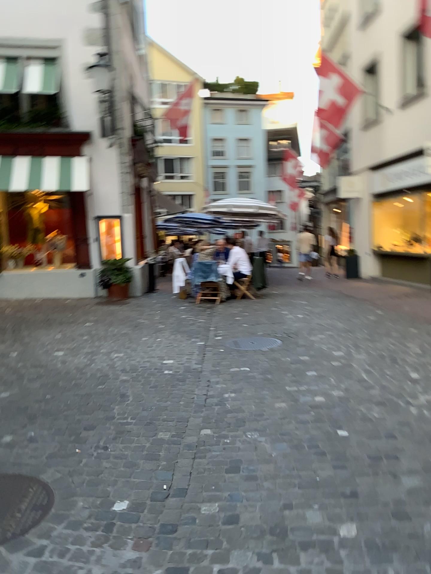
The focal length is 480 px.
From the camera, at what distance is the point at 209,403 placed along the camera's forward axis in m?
3.86

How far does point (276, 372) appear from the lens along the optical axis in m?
4.61

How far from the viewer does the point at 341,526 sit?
2166 millimetres

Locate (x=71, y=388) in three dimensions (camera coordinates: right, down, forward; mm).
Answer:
(-1263, 950, 4207)

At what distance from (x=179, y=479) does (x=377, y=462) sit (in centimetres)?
114

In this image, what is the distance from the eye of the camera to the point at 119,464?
2828 mm

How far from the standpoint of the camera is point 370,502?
7.72 feet

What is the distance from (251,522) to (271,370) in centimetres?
250

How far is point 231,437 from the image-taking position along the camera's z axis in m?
3.19

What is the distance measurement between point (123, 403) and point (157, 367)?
1019 mm

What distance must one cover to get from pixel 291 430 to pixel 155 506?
46.7 inches

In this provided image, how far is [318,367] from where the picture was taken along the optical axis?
4.66 meters

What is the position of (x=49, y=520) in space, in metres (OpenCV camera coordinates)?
(-0.79, 1.14, 2.26)

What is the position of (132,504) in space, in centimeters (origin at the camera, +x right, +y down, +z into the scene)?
(-42, 113, 241)

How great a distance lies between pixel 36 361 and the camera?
197 inches

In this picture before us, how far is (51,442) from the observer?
3121mm

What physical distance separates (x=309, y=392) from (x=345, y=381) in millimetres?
437
